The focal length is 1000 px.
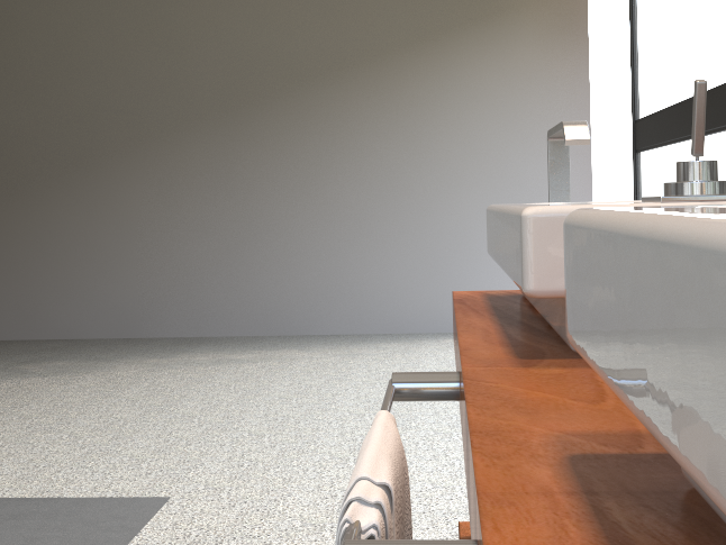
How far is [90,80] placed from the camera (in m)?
6.68

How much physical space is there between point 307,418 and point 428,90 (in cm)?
308

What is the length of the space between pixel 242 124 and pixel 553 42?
212cm

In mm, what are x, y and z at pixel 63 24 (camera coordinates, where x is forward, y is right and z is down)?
(6662, -2028, -1681)

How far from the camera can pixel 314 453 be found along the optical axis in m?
3.51

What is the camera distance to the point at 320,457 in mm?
3446

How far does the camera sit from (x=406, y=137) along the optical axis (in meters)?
6.54

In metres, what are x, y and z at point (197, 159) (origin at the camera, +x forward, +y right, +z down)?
(6.66, -1.11, -0.76)

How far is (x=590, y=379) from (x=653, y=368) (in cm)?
51

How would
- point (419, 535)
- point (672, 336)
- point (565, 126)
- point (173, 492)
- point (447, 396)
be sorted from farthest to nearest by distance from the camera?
1. point (173, 492)
2. point (419, 535)
3. point (565, 126)
4. point (447, 396)
5. point (672, 336)

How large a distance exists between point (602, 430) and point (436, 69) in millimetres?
6006

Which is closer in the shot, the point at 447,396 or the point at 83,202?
the point at 447,396

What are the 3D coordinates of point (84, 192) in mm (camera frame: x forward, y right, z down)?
(6732, -1885, -542)

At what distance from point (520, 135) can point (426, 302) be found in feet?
4.14

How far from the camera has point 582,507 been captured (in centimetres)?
51

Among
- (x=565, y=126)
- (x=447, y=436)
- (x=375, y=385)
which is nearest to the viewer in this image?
(x=565, y=126)

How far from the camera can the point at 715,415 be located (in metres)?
0.28

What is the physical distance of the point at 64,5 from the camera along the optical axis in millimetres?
6656

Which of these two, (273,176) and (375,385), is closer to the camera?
(375,385)

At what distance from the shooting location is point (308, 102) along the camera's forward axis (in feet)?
21.6

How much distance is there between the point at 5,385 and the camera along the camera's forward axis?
5.04 m

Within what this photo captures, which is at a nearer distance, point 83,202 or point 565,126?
point 565,126

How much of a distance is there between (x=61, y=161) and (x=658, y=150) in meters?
4.16
